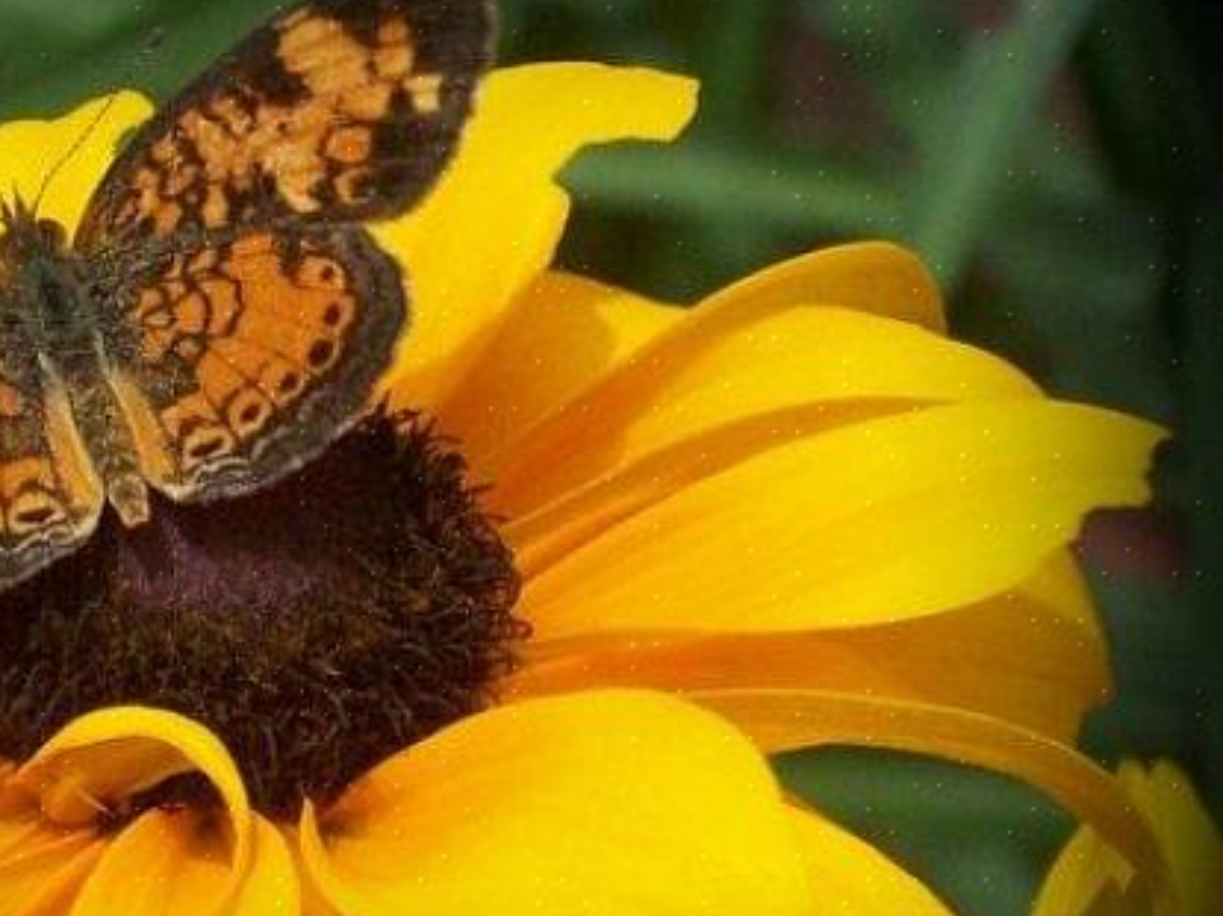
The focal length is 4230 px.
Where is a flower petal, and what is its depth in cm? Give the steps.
Pixel: (856, 525)
Opposite edges: (526, 608), (1150, 449)
Size in the image = sqrt((1150 - 526)^2 + (608 - 449)^2) = 644 px
Real size: about 2.2 cm
Distance from the camera = focal length * real size / size in the image = 4230 * 2.2 / 644 = 14.5 cm
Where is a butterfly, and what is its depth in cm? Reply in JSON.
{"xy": [54, 325], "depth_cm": 14.5}
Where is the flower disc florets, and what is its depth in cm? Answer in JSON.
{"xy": [251, 619], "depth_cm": 14.7}
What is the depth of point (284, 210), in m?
0.15
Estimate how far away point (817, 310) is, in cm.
15.3
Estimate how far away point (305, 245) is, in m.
0.14
